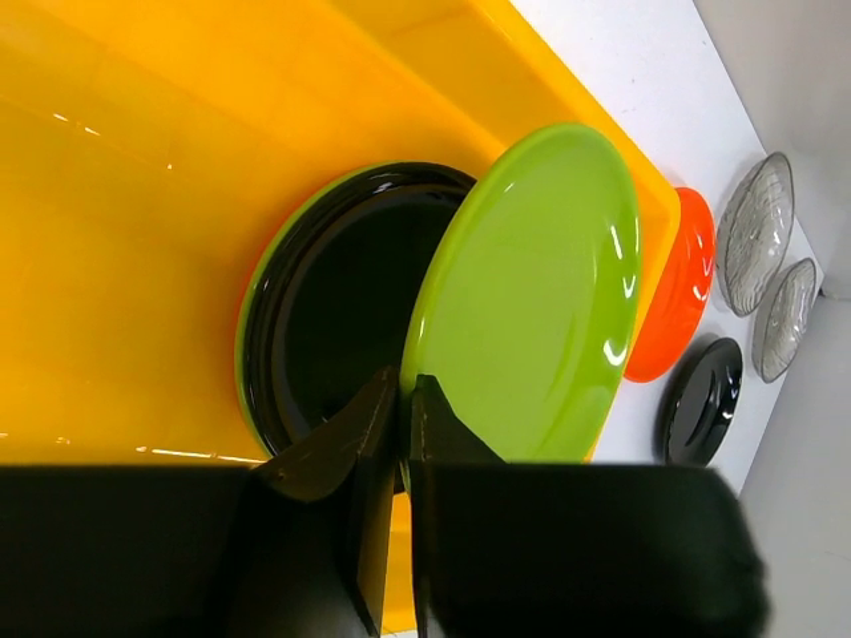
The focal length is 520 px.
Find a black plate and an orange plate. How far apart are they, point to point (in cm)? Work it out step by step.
Black plate: pixel (701, 399), depth ≈ 52.0 cm
Orange plate: pixel (678, 305), depth ≈ 43.4 cm
Gap across the image ≈ 11.2 cm
Depth gap = 52.0 - 43.4 = 8.6 cm
Distance = sqrt(gap across the image^2 + depth gap^2) = sqrt(11.2^2 + 8.6^2) = 14.1 cm
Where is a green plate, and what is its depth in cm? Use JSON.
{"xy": [521, 328], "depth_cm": 19.5}
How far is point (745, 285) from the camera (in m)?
0.530
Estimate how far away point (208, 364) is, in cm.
20.2
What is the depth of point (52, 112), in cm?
15.4
